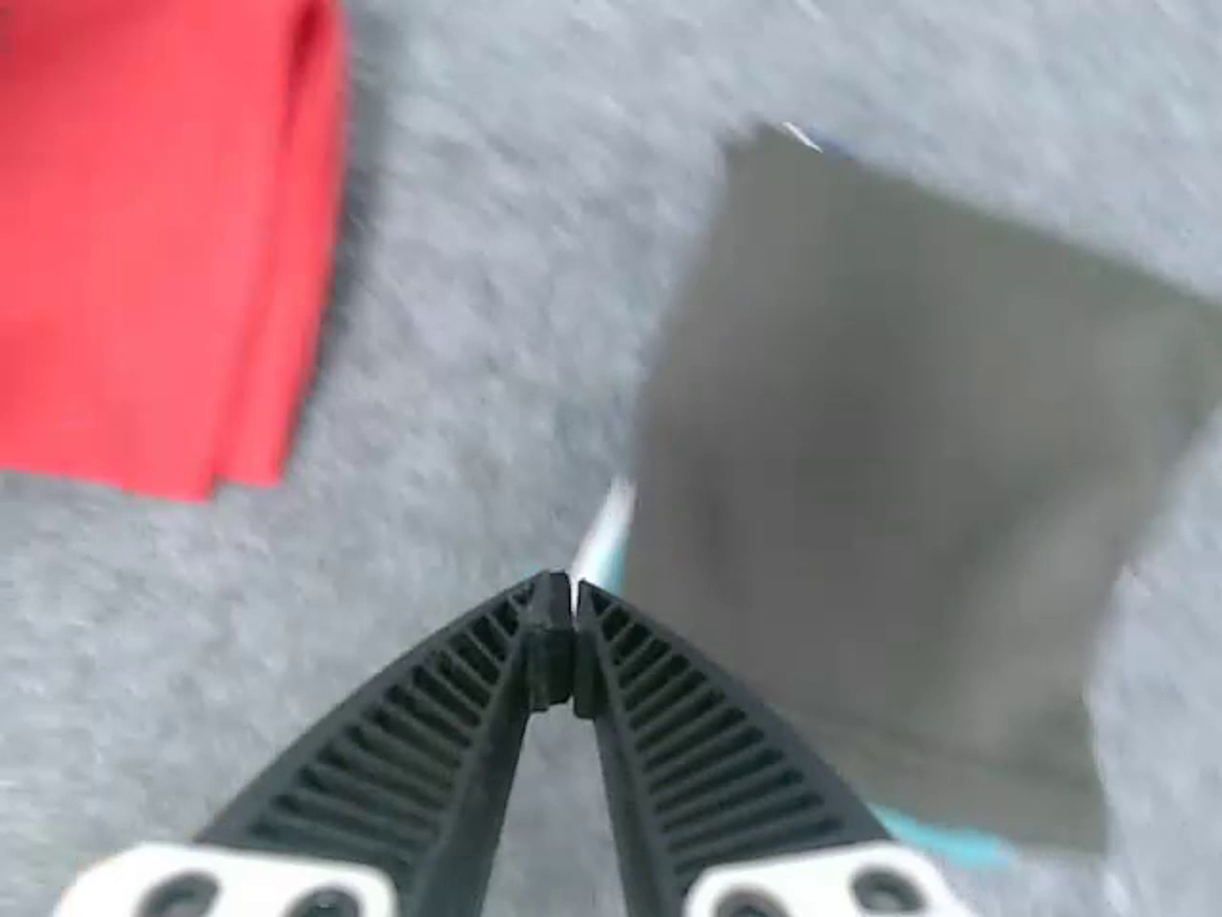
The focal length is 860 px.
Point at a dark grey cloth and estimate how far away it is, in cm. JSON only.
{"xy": [923, 409], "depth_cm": 23.7}
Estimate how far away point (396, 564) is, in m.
0.274
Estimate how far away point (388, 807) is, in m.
0.086
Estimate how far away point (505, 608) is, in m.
0.127
